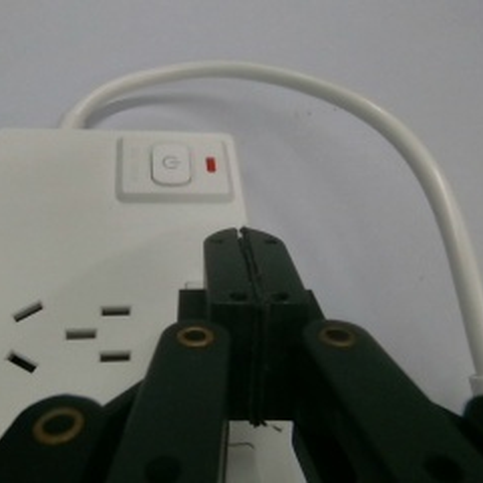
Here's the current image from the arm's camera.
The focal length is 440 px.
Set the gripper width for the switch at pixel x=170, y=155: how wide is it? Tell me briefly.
For the switch at pixel x=170, y=155, the width is 1.3 cm.
